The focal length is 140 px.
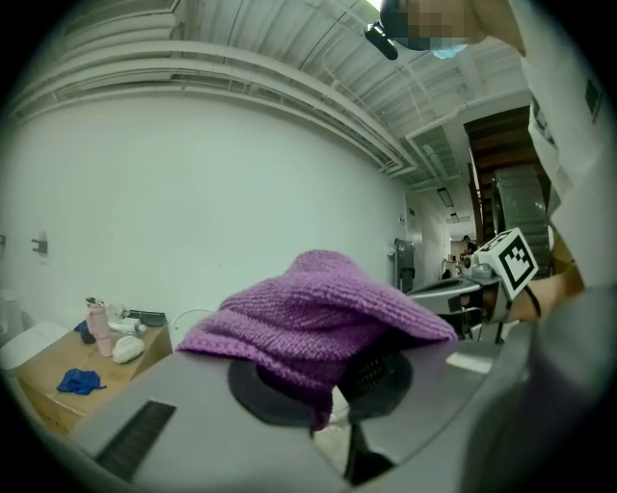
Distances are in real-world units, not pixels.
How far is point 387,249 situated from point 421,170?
157.9 cm

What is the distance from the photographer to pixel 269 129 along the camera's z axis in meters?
1.111

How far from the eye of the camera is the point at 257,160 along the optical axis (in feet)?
3.488

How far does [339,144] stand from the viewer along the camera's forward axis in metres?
1.559

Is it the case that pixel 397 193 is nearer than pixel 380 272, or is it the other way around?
pixel 380 272

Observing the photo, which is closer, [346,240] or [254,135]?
[254,135]

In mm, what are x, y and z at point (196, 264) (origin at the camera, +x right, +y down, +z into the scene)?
(-749, 125, 825)

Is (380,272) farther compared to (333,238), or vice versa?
(380,272)

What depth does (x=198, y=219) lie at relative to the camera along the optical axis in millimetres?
840

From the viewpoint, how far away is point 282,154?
1.178m

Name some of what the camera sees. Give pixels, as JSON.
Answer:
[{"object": "cloth", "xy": [318, 308]}]

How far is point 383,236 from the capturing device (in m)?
1.873

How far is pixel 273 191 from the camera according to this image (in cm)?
112.8

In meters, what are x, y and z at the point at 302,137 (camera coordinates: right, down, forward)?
(-0.066, -1.115, 1.288)

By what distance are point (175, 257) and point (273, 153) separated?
43.85 inches

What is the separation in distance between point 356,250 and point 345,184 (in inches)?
30.14

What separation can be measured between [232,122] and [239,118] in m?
0.082

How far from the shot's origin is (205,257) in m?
0.860
